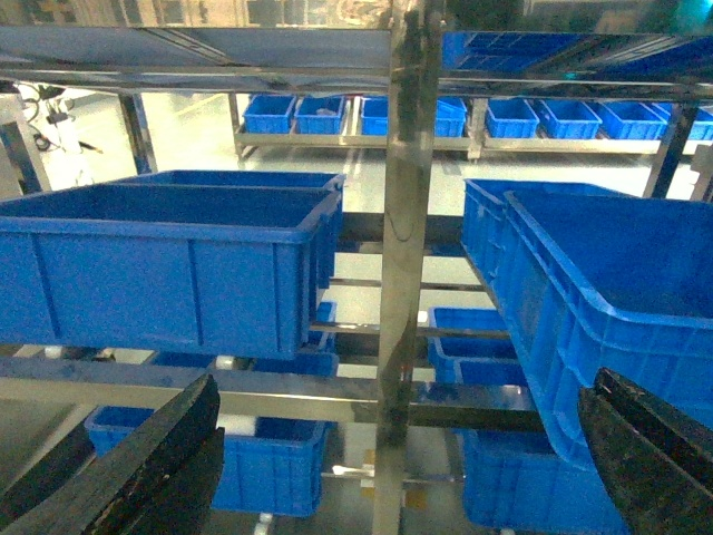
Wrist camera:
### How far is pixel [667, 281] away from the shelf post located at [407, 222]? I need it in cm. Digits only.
59.6

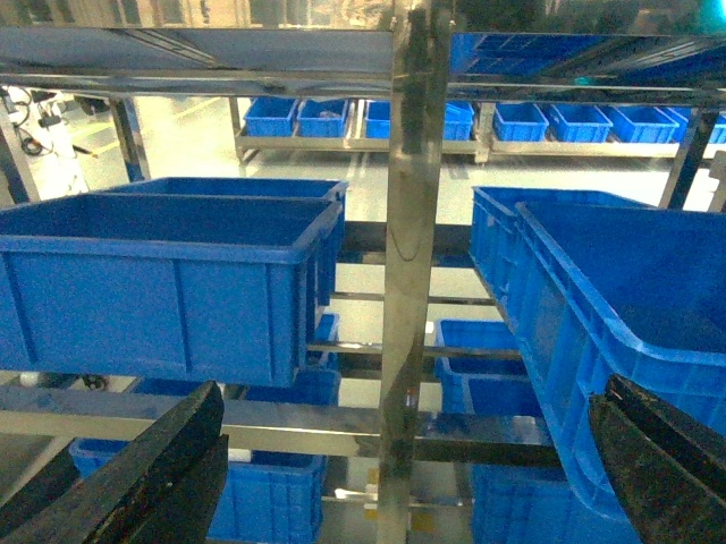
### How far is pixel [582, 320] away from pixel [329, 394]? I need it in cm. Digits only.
66.9

